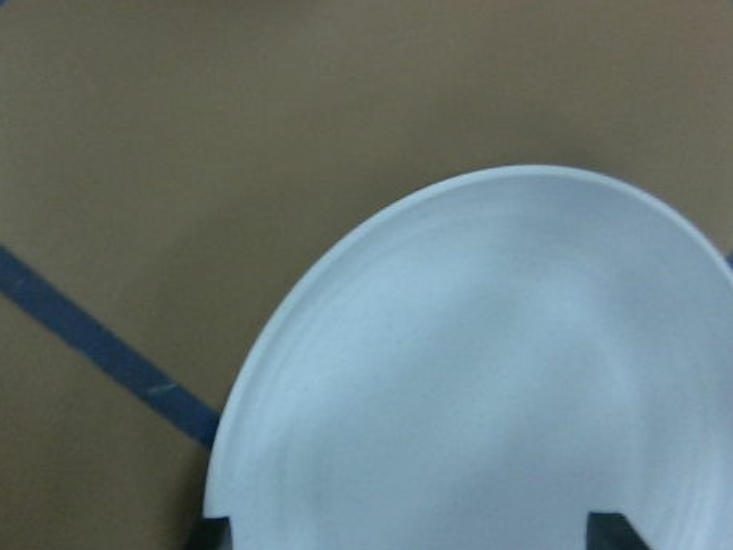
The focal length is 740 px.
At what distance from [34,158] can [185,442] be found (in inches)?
3.68

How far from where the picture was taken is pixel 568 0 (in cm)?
26.0

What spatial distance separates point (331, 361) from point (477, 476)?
6.9cm

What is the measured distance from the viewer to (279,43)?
0.743 feet

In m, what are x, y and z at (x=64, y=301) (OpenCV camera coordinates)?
(-0.086, 0.008, 0.209)

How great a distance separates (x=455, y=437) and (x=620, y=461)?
0.069 meters

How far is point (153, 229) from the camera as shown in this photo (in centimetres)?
21.6

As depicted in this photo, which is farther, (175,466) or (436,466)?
(436,466)

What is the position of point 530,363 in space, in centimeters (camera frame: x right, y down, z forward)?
(5.7, 3.1, 26.0)

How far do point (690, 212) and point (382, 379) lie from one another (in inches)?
5.43

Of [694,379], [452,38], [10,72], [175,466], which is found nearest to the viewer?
[10,72]

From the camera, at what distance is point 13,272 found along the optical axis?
204 millimetres

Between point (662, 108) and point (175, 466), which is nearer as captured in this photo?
point (175, 466)

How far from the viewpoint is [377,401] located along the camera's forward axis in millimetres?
241

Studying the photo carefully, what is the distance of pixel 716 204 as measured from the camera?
11.29 inches

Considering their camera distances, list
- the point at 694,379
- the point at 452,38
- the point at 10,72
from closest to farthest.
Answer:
the point at 10,72 → the point at 452,38 → the point at 694,379

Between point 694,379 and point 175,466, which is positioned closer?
point 175,466

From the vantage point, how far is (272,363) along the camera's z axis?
8.50 inches

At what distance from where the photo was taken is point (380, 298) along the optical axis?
0.237 metres

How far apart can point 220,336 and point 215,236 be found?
3.1 cm

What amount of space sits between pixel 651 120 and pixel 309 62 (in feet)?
0.429

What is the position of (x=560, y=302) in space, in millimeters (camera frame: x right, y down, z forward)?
(69, 10, 263)

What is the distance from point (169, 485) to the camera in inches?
8.71
